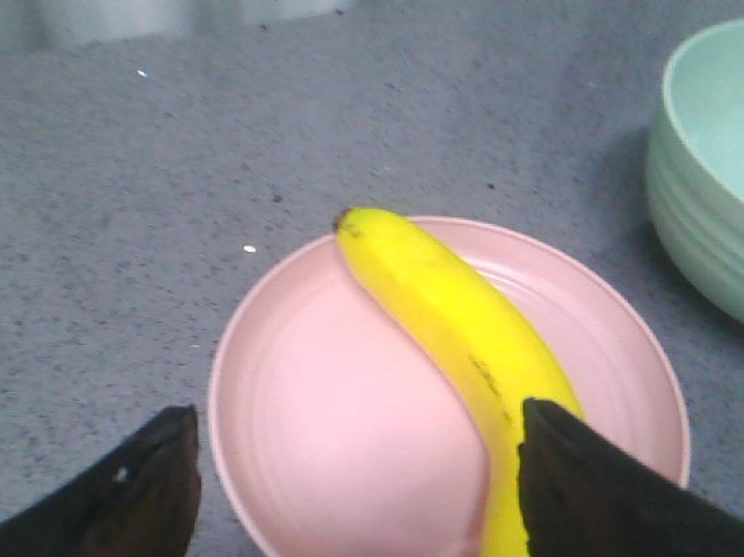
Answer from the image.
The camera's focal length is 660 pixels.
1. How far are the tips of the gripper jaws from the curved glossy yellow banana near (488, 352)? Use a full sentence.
Right now, the curved glossy yellow banana is 156 millimeters from the gripper tips.
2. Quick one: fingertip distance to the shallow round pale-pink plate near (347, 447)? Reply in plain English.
Distance from the fingertips to the shallow round pale-pink plate: 175 millimeters.
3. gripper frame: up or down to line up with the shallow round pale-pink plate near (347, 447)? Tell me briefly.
The gripper should go down.
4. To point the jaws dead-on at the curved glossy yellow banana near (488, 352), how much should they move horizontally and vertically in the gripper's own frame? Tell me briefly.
It's 54 millimeters right and 43 millimeters down.
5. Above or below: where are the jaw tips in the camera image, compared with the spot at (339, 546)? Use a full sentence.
The jaw tips appear above the spot at (339, 546) in the camera image.
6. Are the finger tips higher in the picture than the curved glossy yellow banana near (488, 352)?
No.
